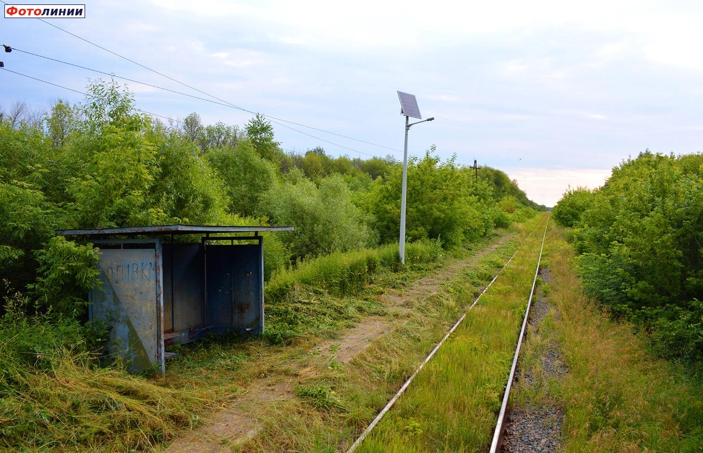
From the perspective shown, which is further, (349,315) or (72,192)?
(349,315)

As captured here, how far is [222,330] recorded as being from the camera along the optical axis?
10.5 m

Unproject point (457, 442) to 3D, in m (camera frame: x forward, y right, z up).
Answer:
(5.76, 1.30, -2.64)

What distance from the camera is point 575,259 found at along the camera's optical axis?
781 inches

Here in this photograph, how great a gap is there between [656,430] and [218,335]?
8072mm

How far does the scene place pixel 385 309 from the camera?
13391mm

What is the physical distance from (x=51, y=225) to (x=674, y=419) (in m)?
9.87

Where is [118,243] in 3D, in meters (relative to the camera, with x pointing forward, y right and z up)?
(7.86, -3.89, -0.28)

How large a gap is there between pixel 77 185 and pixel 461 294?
36.8 feet

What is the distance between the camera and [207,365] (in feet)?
27.8

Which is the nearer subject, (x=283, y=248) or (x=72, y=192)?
(x=72, y=192)

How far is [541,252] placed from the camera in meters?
29.3

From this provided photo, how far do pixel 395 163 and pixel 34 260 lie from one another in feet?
79.2

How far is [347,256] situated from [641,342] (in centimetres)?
985

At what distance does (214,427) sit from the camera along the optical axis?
6.09 metres

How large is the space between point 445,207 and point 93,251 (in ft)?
73.0

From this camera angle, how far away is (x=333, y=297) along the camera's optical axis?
1406cm

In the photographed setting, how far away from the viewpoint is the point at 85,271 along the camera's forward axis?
7395 millimetres

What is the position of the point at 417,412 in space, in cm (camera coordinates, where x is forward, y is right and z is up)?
(655, 92, -258)

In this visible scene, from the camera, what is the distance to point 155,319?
7.34 metres

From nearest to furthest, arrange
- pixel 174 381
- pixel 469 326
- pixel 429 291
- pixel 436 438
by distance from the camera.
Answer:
pixel 436 438 → pixel 174 381 → pixel 469 326 → pixel 429 291

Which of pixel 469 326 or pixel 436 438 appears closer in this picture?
pixel 436 438

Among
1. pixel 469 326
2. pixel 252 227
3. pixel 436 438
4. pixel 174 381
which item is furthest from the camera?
pixel 469 326
